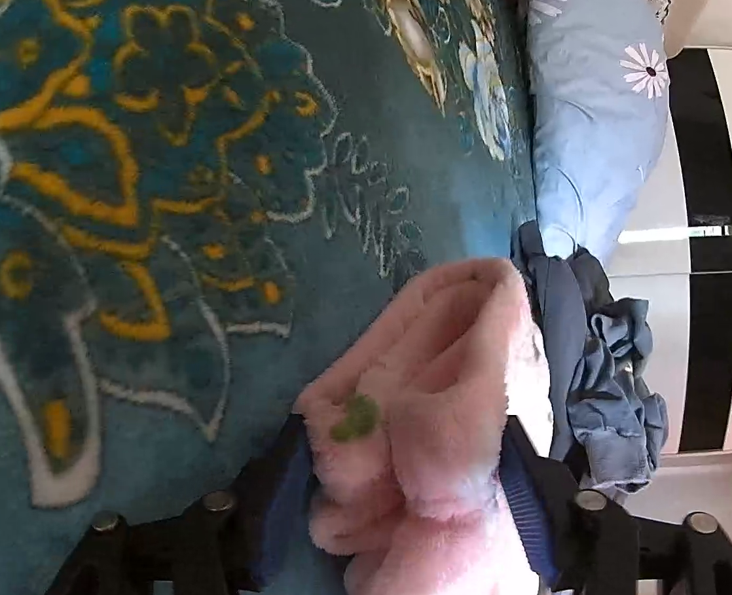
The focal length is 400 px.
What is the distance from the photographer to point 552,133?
625 mm

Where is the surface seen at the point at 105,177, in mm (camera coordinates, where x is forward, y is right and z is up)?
(75, -60, 28)

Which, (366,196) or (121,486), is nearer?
(121,486)

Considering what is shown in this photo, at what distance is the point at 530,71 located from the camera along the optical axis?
642 mm

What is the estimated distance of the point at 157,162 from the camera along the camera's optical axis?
88mm

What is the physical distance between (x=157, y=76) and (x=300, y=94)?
0.213 ft

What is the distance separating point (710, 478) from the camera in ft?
7.88

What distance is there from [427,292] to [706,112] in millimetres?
1979

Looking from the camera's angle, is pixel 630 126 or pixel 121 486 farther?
pixel 630 126

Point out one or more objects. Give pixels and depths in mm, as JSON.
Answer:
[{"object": "light blue pillow", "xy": [595, 87], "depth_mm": 585}]

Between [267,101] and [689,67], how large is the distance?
206.1cm

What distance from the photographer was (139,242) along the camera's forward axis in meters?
0.08

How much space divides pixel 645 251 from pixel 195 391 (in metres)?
1.95

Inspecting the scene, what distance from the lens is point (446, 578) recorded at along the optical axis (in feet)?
0.32

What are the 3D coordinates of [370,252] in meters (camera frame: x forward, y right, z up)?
(0.177, 0.002, 0.020)

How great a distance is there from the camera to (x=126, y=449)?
0.08 metres

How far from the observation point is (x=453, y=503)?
0.335ft

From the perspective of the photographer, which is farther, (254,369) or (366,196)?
(366,196)
